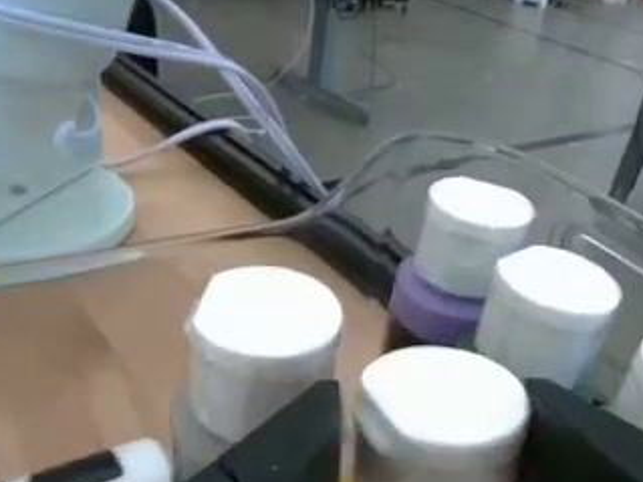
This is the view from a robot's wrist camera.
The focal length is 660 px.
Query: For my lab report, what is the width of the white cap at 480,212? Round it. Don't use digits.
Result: Two centimetres.
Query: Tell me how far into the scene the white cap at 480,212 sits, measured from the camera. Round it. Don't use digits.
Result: Sixteen centimetres.
